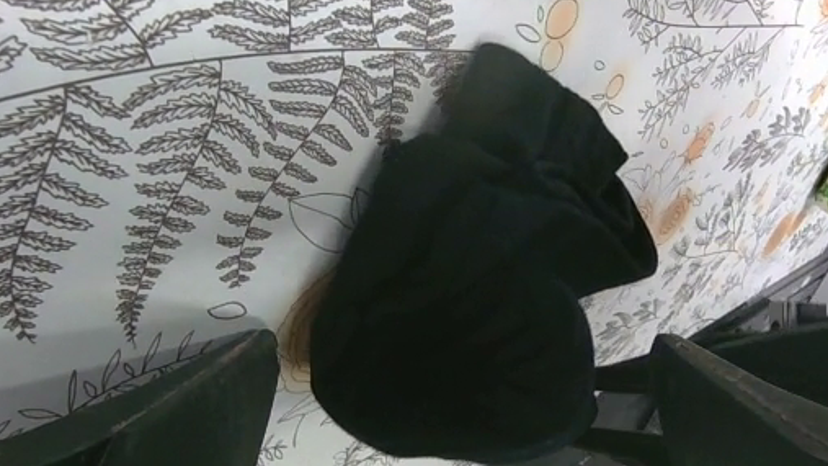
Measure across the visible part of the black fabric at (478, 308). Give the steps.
Real span ~ 10.1 cm
Edge pixels: (417, 454), (571, 93)
Span in pixels = sqrt((571 - 417)**2 + (454 - 93)**2) = 392 px
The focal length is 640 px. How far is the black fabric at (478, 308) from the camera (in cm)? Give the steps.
Distance = focal length * real span / span in pixels = 640 * 10.1 / 392 = 16.5 cm
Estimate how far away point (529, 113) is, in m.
0.157
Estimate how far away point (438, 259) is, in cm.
14.7
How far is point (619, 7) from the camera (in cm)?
18.2
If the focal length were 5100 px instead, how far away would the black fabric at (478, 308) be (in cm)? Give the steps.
Distance = focal length * real span / span in pixels = 5100 * 10.1 / 392 = 131.4 cm
